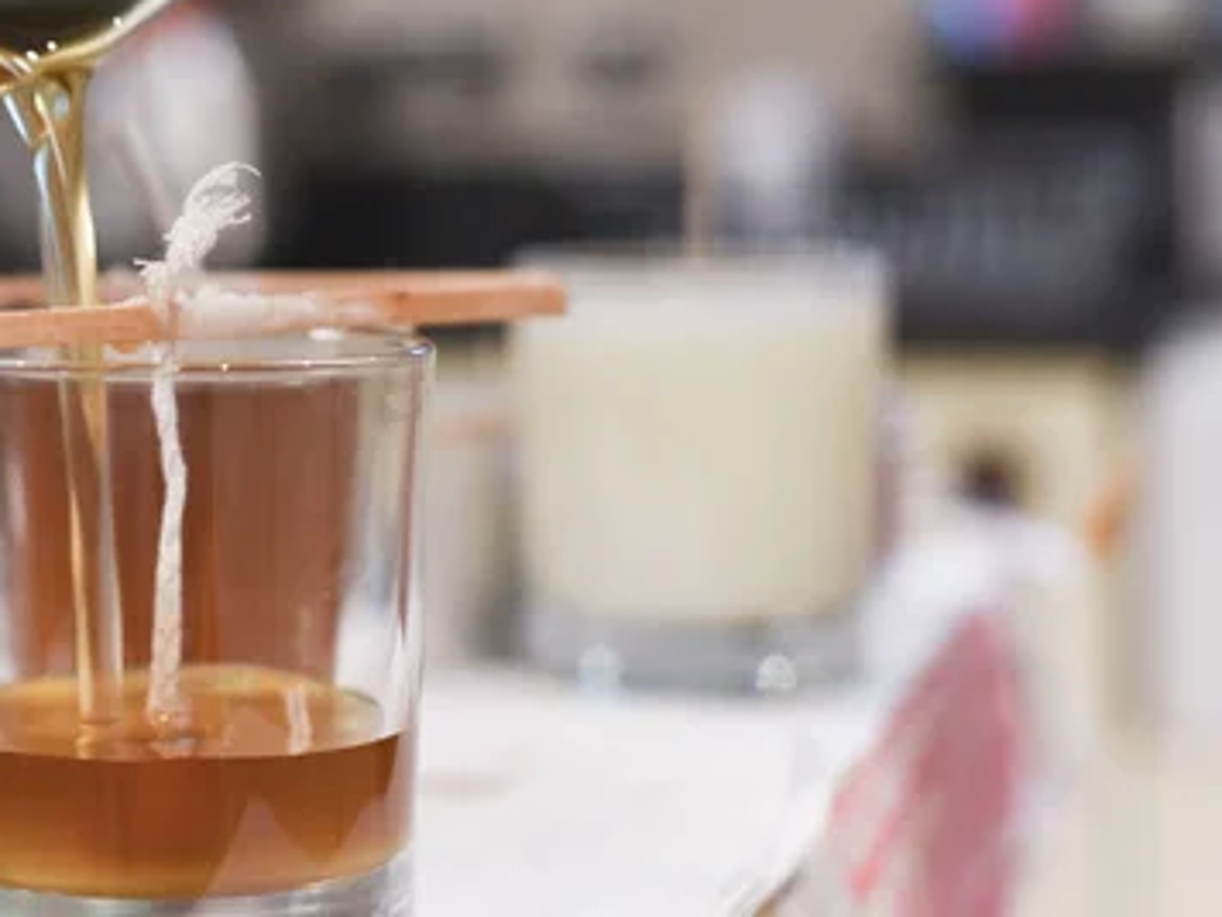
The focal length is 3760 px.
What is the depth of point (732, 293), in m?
0.724
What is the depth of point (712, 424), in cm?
72.1
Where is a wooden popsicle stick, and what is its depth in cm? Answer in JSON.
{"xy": [228, 283], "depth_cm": 60.7}
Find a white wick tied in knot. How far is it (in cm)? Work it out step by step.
Position in the image: (169, 297)
Endpoints: (156, 716), (211, 173)
Size in the image = √((211 - 156)² + (716 - 173)²) = 546 px
Actual size ≈ 7.8 cm
Depth = focal length · actual size / size in the image = 3760 · 7.8 / 546 = 53.7 cm
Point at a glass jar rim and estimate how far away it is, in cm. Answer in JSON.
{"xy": [207, 358], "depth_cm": 54.3}
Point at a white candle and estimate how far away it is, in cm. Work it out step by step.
Position in the image: (705, 437)
Endpoints: (564, 606), (852, 255)
Size in the image = √((852 - 564)² + (606 - 255)²) = 454 px
Actual size ≈ 8.7 cm
Depth = focal length · actual size / size in the image = 3760 · 8.7 / 454 = 72.1 cm
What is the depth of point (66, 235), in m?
0.585
